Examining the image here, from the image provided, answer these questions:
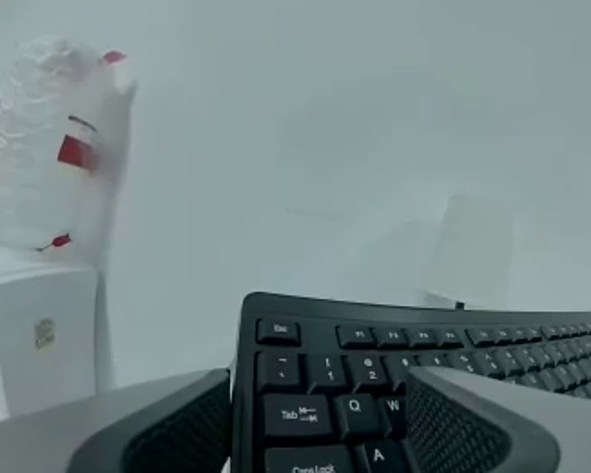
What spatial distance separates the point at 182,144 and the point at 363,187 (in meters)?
0.433

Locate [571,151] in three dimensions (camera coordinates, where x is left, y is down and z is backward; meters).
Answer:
(-0.670, -0.214, -0.456)

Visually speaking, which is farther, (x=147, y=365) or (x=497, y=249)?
(x=147, y=365)

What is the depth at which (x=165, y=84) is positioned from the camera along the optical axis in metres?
0.633

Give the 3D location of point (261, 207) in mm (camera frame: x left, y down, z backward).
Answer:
(72, -62, -582)

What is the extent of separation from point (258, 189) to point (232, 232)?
109 mm

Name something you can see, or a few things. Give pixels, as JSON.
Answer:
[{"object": "keyboard", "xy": [334, 463]}]

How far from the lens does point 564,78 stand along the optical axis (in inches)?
17.81

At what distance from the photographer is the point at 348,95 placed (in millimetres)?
552

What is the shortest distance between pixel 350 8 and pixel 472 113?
396 mm

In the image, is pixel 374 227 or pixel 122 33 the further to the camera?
pixel 122 33

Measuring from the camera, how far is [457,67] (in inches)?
19.98

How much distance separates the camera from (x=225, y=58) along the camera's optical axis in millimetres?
604

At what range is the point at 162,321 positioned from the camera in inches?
24.39

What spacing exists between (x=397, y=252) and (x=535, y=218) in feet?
1.119

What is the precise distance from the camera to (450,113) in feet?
1.683

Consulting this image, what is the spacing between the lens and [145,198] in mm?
634

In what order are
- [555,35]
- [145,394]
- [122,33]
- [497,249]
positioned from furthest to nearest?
[122,33], [555,35], [497,249], [145,394]
